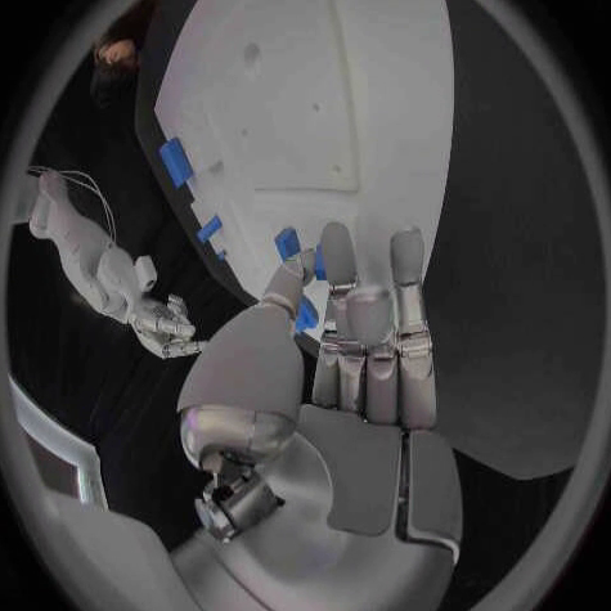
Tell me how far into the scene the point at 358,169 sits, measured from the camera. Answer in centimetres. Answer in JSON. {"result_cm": 9.3}
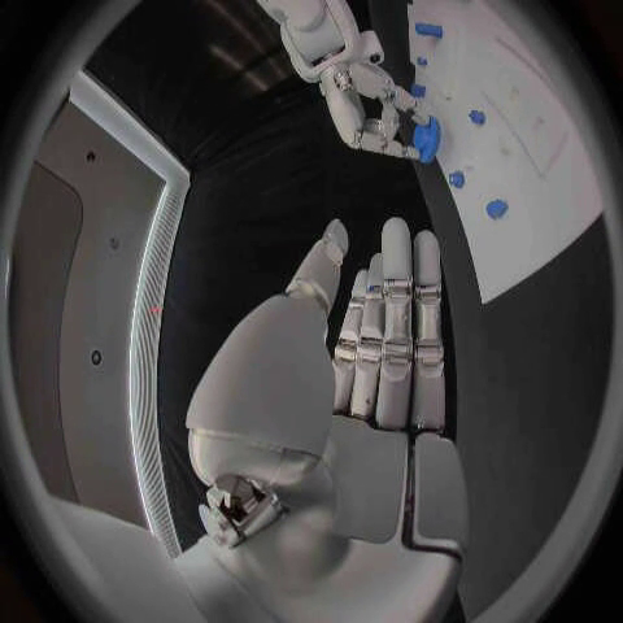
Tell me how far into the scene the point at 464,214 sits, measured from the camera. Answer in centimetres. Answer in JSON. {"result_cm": 21.0}
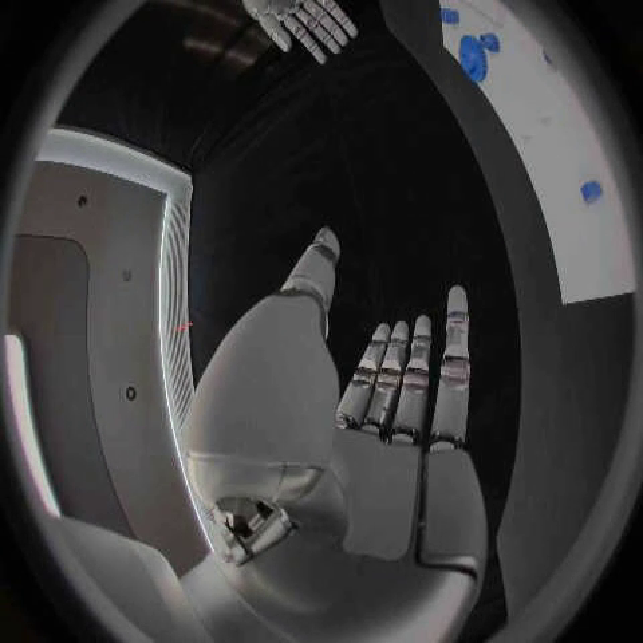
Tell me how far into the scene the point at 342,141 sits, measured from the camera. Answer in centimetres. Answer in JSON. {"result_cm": 62.2}
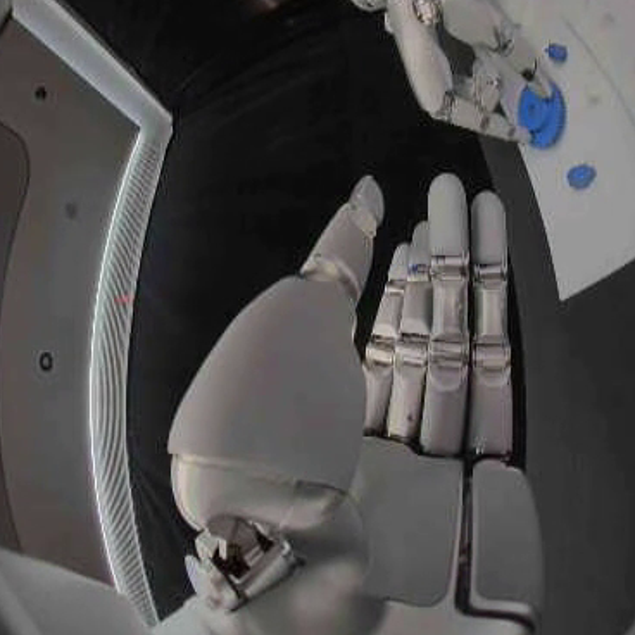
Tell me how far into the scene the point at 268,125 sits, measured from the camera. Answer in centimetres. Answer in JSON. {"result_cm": 92.5}
